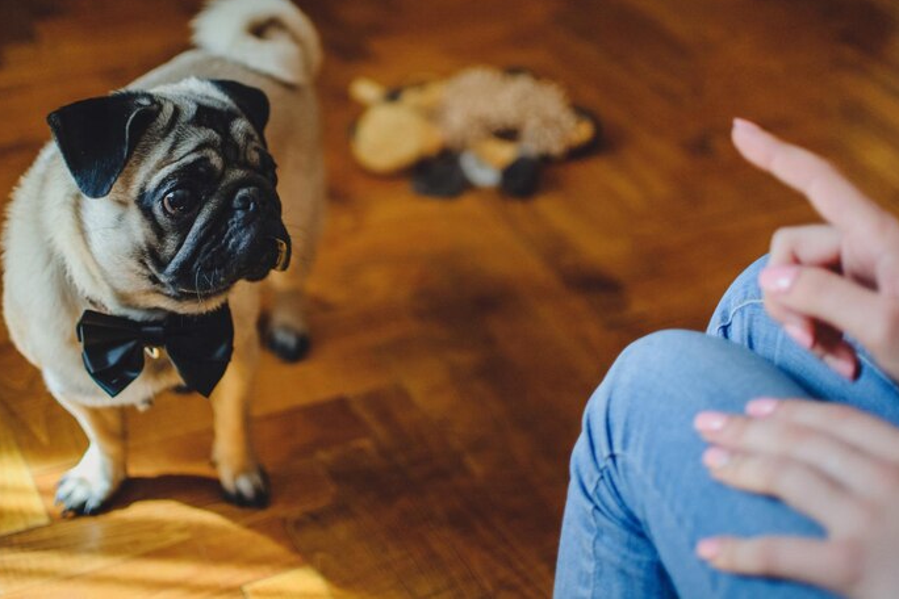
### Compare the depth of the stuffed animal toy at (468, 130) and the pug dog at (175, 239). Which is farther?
stuffed animal toy

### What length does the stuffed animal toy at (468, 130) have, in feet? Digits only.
0.8

